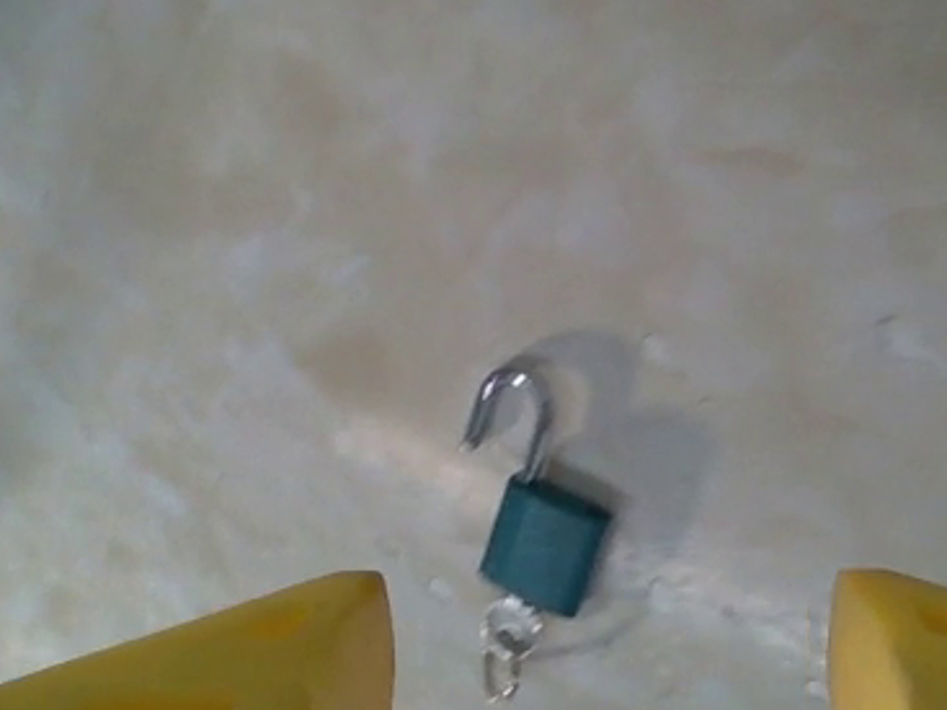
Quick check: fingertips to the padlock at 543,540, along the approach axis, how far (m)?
0.102
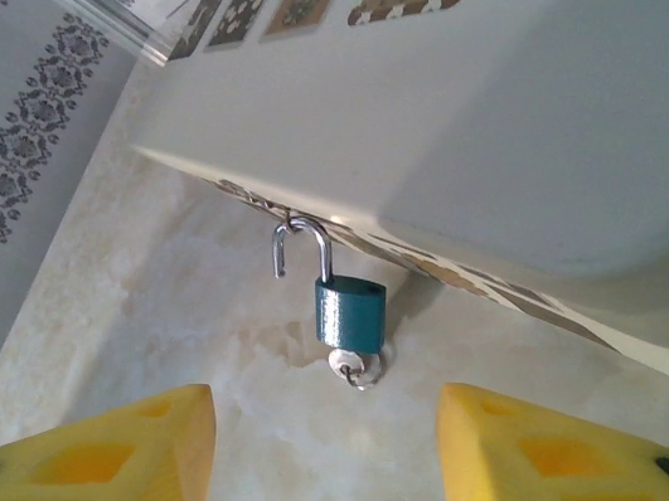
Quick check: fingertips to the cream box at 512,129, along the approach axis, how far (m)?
0.006
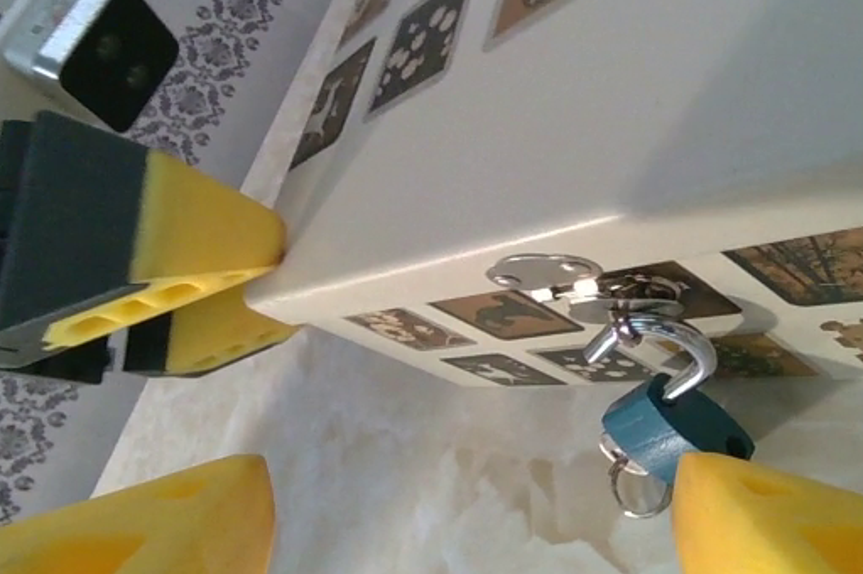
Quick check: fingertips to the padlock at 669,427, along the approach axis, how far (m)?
0.034
